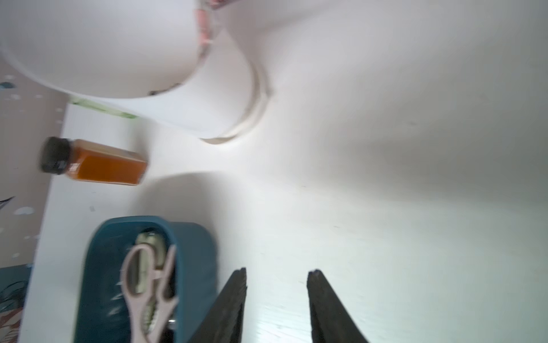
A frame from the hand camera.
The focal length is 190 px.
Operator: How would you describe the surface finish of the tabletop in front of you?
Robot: Plain, smooth and white
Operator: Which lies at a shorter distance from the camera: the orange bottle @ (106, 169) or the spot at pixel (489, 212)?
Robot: the spot at pixel (489, 212)
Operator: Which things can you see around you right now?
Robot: A white round container, a small bottle, a bin holding scissors, a pale tabletop and gripper tips
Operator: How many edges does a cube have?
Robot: A cube has twelve edges.
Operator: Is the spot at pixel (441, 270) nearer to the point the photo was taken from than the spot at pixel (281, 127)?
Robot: yes
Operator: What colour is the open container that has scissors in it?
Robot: The container is a dark teal blue.
